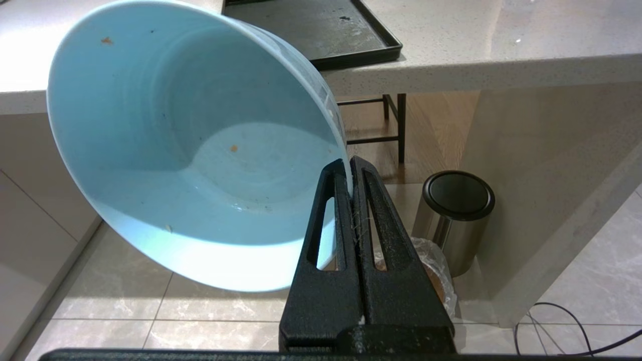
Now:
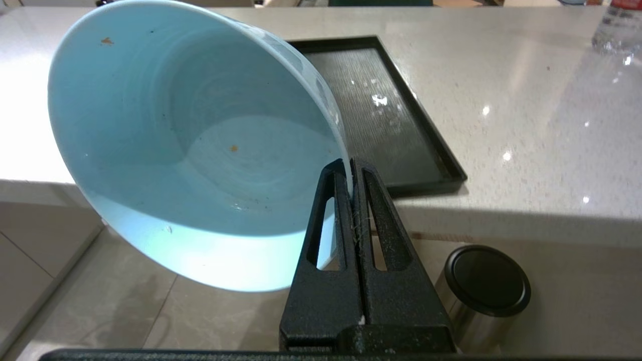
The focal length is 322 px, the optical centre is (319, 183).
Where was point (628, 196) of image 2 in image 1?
[512, 50]
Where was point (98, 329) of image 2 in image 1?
[123, 284]
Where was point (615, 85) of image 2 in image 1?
out of view
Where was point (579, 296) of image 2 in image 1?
[529, 189]
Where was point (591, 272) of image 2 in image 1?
[535, 165]
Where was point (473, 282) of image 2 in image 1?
[447, 197]
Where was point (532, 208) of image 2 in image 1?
[448, 61]
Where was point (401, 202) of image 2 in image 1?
[361, 66]
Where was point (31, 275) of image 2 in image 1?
[59, 239]
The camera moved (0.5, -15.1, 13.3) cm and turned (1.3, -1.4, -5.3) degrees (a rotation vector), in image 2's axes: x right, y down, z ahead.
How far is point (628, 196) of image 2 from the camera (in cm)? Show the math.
Same point in image 1: (512, 50)
Lens distortion: too large to triangulate
Depth by eye ≈ 27.5 cm
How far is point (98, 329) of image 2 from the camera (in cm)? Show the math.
Same point in image 1: (123, 284)
Lens distortion: small
With the camera's turn undone = (123, 284) rotated by (-1.3, 1.4, 5.3) degrees = (124, 272)
Parallax in y = 272 - 329 = -57 px
Pixels from centre = 272 - 183 = 89 px
Depth = (focal length × move down - pixels from centre × move ahead) / parallax = (322 × (-15.1) - 89 × 13.3) / (-57) = (-4862.2 - 1183.7) / (-57) = -6045.9 / (-57) = 106.1 cm
